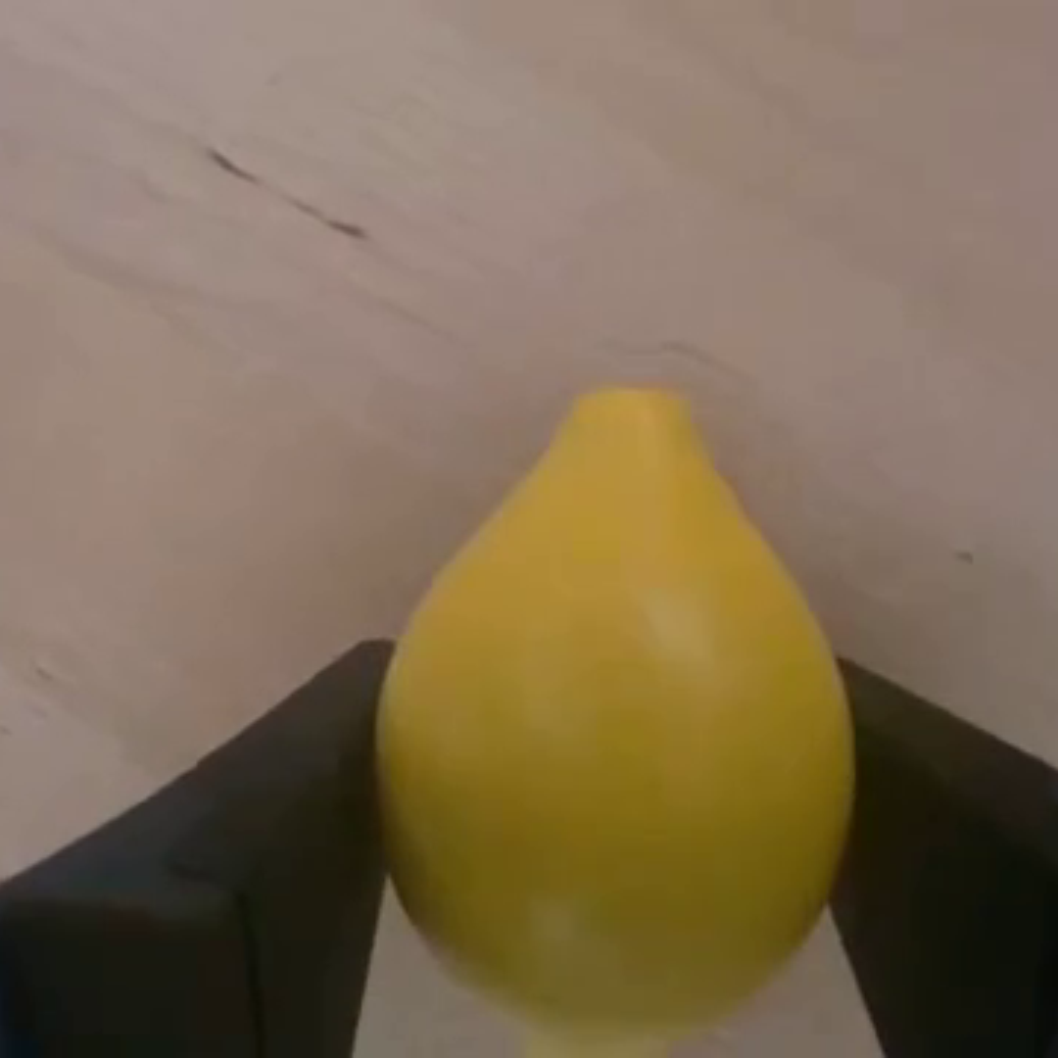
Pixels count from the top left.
**Determine whether the yellow toy lemon is narrower than 3 centimeters. (yes/no)**
No.

**Say the depth of the yellow toy lemon.**
Roughly 7.1 centimeters.

